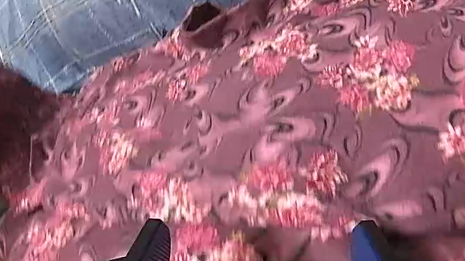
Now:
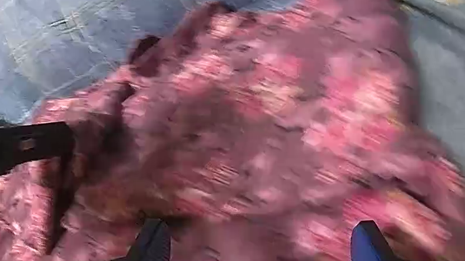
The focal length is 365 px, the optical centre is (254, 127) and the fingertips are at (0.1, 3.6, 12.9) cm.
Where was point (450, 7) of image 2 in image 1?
out of view
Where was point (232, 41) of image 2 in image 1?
[316, 18]
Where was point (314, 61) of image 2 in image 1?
[432, 51]
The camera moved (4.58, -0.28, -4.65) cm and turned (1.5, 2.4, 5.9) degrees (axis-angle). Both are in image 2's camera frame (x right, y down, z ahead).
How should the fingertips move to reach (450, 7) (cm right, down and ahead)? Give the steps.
In image 1: out of view, so can't triangulate
Depth ~ 21.9 cm
Right of the camera ~ 13.8 cm
Down from the camera ~ -8.5 cm
From the fingertips = (right, down, depth) - fingertips = (13.8, -8.5, 21.9) - (0.1, 3.6, 12.9) = (13.7, -12.1, 9.0) cm
Between the fingers? no
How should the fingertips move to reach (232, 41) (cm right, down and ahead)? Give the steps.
In image 1: (316, 18)
Lens distortion: small
Corrected for the turn = (316, 18) rotated by (-1.5, -2.4, -5.9) degrees = (289, 24)
Disparity in x = 289 - 232 = 57 px
Pixels from centre = 289 - 254 = 35 px
Depth = (focal length * move right - pixels from centre * move ahead) / disparity = (365 * 4.58 - 35 * (-4.65)) / 57 = (1671.7 - (-162.75)) / 57 = 1834.45 / 57 = 32.2 cm
Right of the camera ~ -2.0 cm
Down from the camera ~ -7.8 cm
From the fingertips = (right, down, depth) - fingertips = (-2.0, -7.8, 32.2) - (0.1, 3.6, 12.9) = (-2.1, -11.4, 19.3) cm
Between the fingers? no
